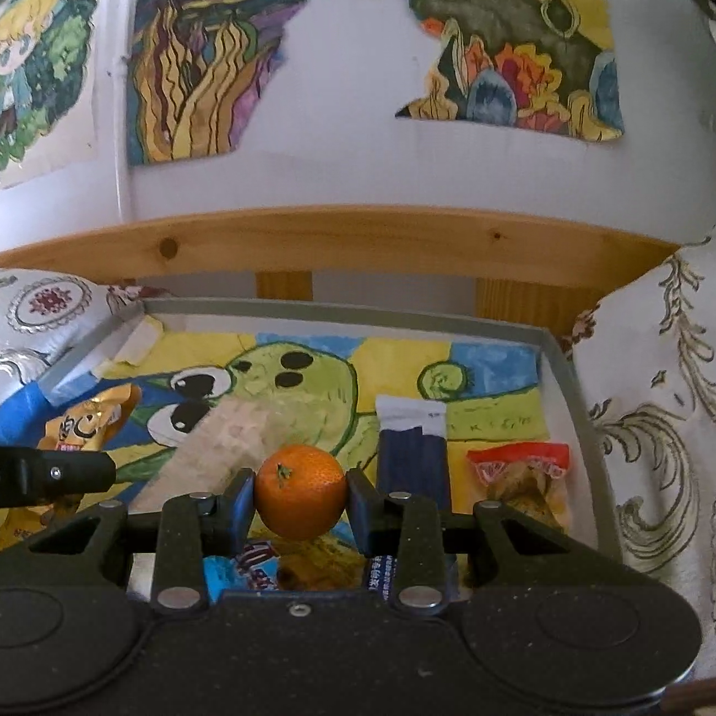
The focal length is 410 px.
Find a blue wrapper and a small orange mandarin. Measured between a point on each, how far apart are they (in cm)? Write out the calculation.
Blue wrapper: pixel (249, 565), depth ~ 14.5 cm
Small orange mandarin: pixel (300, 499), depth ~ 12.1 cm
Difference across the image ~ 4.0 cm
Depth difference = 14.5 - 12.1 = 2.4 cm
Straight-line distance = sqrt(difference across the image**2 + depth difference**2) = sqrt(4.0**2 + 2.4**2) = 4.7 cm
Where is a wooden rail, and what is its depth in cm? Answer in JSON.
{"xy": [324, 243], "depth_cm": 32.3}
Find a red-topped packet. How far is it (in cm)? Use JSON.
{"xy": [519, 477], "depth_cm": 17.2}
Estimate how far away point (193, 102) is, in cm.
34.9
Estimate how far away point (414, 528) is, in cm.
8.0
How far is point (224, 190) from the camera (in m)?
0.386
